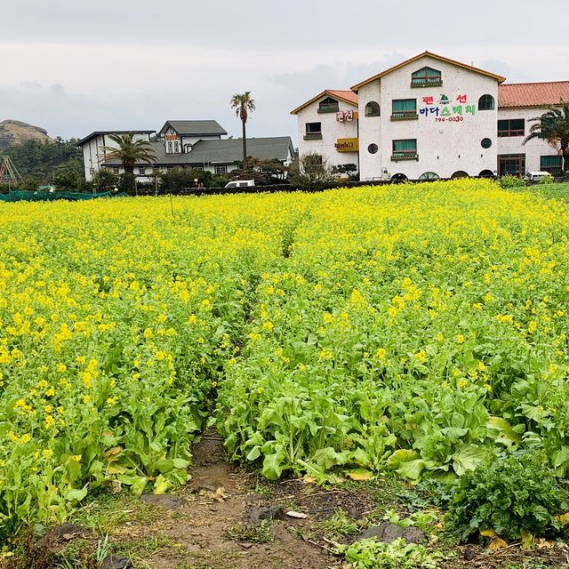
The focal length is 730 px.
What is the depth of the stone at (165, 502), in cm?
571.5
